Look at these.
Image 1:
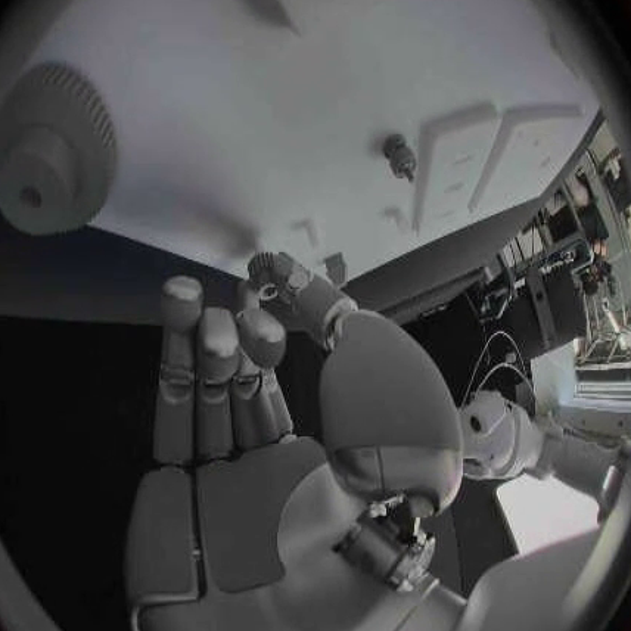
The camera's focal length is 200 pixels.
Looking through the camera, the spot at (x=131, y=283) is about 4.5 inches away.
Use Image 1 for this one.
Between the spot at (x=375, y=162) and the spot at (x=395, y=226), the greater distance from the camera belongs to the spot at (x=395, y=226).
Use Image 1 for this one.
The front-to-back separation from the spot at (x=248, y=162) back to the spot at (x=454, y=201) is 2.8 inches.
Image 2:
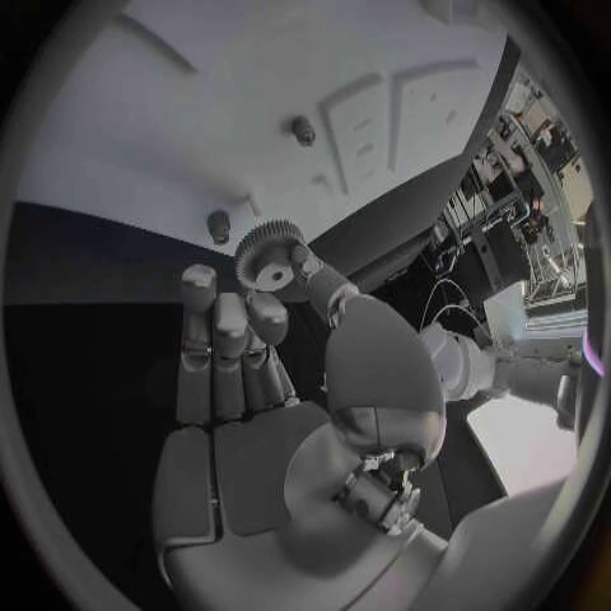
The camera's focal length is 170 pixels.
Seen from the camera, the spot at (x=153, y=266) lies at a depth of 6.1 inches.
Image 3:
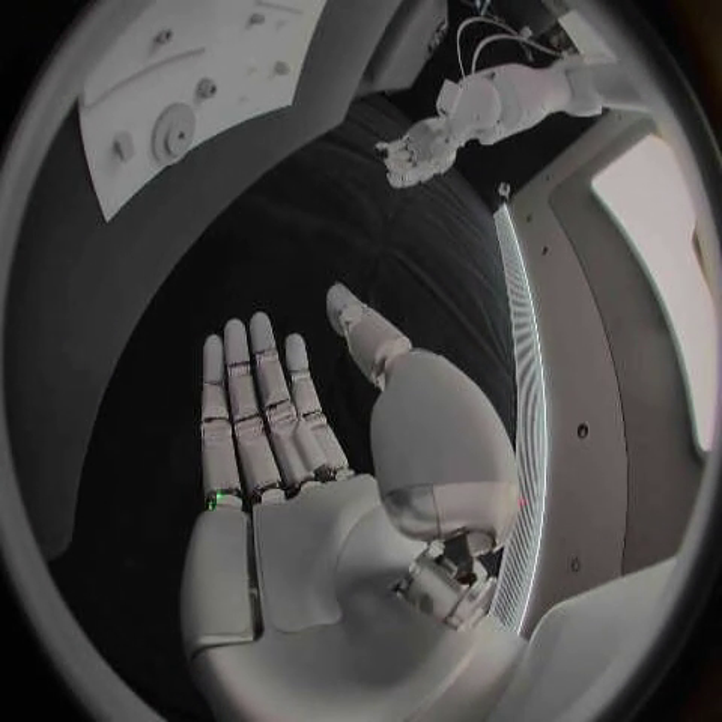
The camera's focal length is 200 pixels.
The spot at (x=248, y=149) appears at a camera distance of 10.6 inches.
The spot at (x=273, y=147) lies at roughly 13.1 inches from the camera.
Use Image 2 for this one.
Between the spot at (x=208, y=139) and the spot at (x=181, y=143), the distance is 0.7 inches.
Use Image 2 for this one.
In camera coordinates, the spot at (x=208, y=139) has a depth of 3.2 inches.
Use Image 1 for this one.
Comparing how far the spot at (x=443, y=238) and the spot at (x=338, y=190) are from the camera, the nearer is the spot at (x=338, y=190).
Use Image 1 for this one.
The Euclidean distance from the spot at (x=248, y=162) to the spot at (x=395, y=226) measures 5.7 inches.
